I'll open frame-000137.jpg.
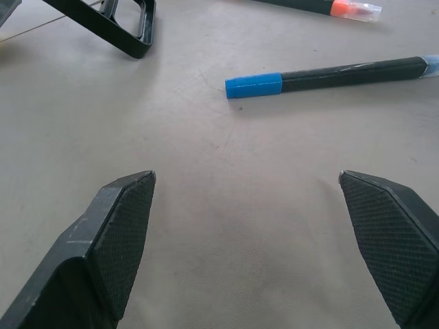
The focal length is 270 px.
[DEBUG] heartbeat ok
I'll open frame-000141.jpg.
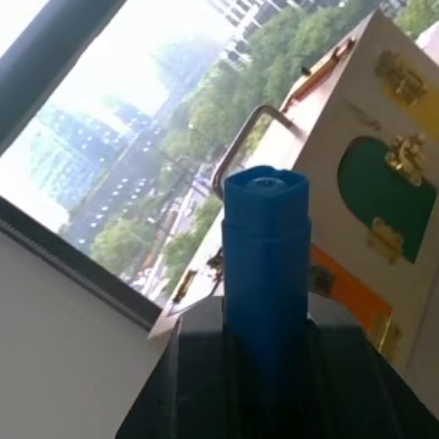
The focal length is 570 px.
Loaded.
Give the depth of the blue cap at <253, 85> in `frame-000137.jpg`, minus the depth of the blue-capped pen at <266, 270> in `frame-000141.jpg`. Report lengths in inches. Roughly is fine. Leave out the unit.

3

